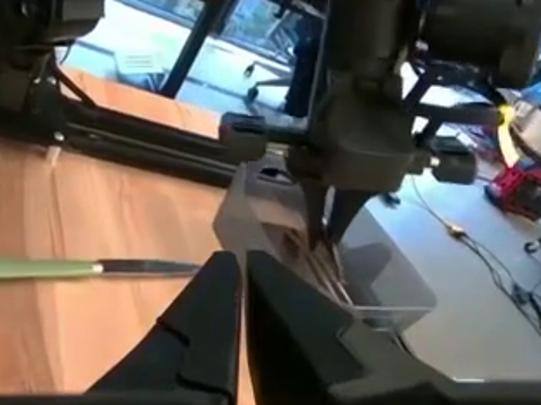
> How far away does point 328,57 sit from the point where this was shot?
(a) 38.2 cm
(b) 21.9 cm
(a)
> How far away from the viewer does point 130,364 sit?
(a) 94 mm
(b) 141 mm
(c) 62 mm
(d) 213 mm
(c)
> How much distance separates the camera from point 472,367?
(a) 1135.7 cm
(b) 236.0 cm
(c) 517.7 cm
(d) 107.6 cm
(b)
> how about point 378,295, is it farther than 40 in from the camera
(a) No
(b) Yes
(a)
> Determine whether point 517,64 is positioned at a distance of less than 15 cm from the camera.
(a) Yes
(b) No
(b)
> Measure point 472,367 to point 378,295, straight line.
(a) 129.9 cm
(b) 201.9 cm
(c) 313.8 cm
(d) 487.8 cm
(b)
